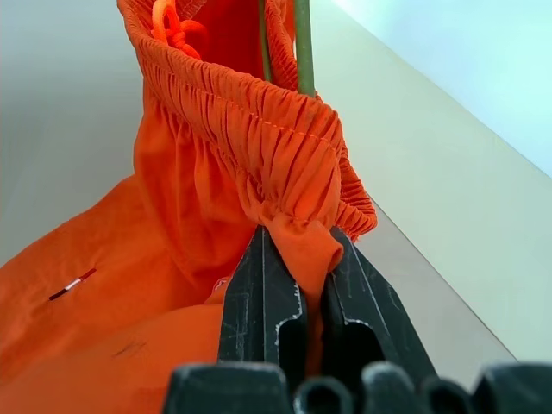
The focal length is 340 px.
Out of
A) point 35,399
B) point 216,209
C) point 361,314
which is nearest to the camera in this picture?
point 361,314

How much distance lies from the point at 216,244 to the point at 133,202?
5.71 inches

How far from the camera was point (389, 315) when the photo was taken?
2.43 inches

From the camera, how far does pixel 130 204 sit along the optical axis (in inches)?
10.10

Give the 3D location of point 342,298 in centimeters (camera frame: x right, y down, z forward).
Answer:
(1.3, 1.7, 6.3)

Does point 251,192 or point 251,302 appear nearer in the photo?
point 251,302

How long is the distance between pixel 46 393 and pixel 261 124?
18.9 centimetres

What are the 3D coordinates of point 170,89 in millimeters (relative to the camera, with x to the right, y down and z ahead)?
(-32, -37, 109)

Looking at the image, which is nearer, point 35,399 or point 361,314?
point 361,314

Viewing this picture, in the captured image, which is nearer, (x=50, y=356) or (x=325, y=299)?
(x=325, y=299)

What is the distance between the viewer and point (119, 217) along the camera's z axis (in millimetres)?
255

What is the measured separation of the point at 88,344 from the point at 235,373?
0.195m

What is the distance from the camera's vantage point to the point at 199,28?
139mm

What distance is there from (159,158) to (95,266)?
5.01 inches

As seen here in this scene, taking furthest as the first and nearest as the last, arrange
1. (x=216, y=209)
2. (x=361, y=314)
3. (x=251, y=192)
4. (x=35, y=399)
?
1. (x=35, y=399)
2. (x=216, y=209)
3. (x=251, y=192)
4. (x=361, y=314)

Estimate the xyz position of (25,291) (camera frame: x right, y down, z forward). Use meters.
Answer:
(-0.160, 0.056, 0.220)

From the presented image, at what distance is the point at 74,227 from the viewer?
0.255m

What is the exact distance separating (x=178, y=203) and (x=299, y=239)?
0.091 meters

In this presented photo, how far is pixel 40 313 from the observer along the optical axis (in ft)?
0.697

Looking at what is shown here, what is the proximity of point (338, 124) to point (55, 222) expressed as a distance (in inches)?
11.93

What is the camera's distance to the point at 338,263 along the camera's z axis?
2.67 inches

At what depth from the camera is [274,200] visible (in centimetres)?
8.0

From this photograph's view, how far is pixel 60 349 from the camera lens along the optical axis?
197 millimetres
